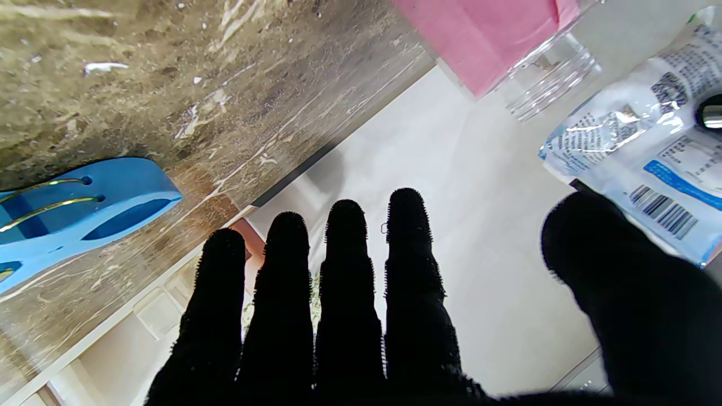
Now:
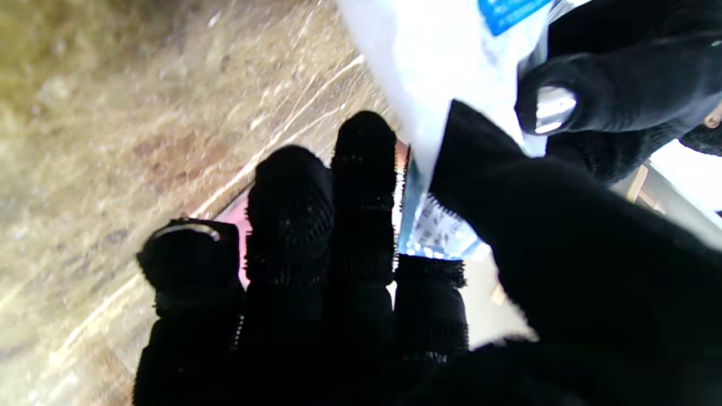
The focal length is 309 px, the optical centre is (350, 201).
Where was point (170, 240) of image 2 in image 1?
moved
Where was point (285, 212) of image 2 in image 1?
moved
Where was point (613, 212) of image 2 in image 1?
on the gripper
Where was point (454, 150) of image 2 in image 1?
moved
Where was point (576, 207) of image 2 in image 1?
on the gripper
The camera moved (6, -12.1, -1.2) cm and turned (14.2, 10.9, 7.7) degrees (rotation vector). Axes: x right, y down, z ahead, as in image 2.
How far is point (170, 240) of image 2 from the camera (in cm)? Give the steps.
Same point in image 1: it moved, so can't triangulate
Depth ≈ 7.1 cm
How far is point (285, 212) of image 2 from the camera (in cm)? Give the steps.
Same point in image 1: it moved, so can't triangulate
Depth ≈ 7.1 cm
